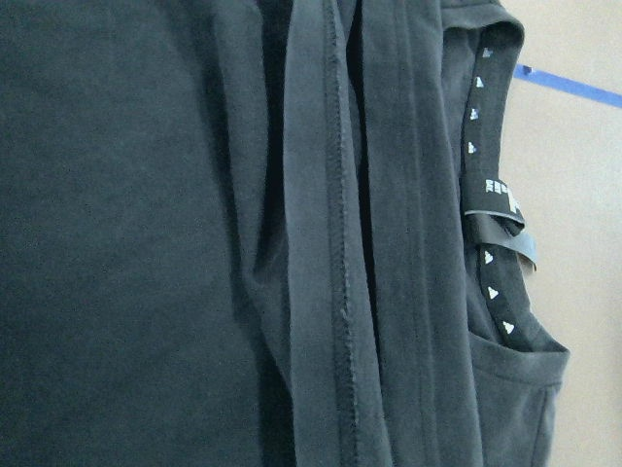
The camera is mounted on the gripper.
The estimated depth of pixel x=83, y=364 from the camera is 15 centimeters.
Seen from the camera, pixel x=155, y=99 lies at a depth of 17 centimeters.
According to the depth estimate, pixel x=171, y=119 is 17 centimeters from the camera.
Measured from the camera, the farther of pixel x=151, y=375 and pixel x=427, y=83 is pixel x=427, y=83.
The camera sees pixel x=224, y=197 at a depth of 18 centimeters.
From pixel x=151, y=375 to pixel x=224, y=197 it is 7 centimeters.
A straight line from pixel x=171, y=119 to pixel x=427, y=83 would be 12 centimeters long.
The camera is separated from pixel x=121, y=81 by 17 centimeters.
